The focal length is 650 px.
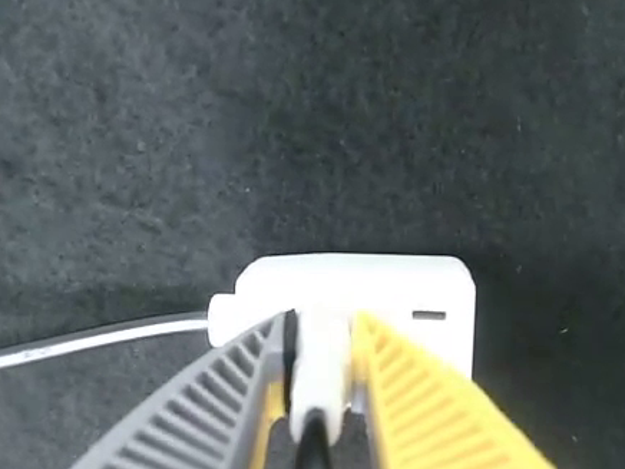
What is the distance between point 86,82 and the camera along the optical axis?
13.5 cm

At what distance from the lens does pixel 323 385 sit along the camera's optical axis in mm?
114

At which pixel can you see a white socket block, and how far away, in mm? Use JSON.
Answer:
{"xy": [402, 304], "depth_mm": 139}

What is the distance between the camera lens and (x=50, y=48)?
133 mm

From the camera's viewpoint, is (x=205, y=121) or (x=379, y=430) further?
(x=205, y=121)

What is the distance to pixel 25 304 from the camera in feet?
0.487

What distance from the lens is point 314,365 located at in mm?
118

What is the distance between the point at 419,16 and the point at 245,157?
1.76 inches

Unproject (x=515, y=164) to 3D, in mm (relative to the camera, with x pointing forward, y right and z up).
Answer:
(133, 42, 14)

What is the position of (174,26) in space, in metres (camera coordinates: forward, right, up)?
(0.131, -0.027, 0.041)

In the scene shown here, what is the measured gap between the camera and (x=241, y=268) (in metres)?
0.143

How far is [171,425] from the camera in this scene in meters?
0.096

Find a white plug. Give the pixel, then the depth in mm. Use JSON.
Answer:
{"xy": [318, 382], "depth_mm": 115}

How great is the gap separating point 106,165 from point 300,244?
0.144 feet

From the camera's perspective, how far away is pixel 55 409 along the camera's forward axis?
153mm

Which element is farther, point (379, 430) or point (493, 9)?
point (493, 9)

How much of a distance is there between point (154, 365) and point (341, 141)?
0.066m

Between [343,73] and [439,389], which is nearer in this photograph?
[439,389]

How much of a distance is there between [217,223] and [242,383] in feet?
0.145
